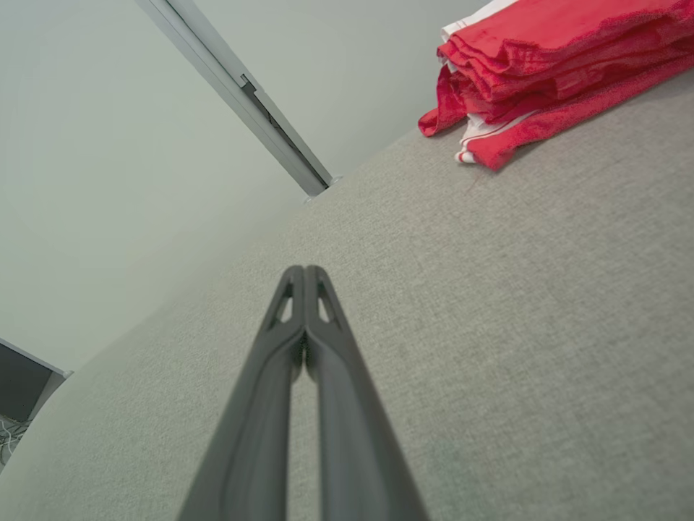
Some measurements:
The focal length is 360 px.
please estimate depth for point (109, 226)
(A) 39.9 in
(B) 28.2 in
(B)
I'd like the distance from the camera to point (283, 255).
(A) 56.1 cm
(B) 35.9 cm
(B)
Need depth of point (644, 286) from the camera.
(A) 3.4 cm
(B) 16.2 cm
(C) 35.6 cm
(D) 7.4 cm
(B)
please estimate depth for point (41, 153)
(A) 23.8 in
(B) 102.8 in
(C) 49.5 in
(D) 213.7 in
(A)
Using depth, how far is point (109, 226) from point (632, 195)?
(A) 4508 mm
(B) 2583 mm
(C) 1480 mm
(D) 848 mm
(D)
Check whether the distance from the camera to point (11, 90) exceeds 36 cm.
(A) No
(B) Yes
(B)
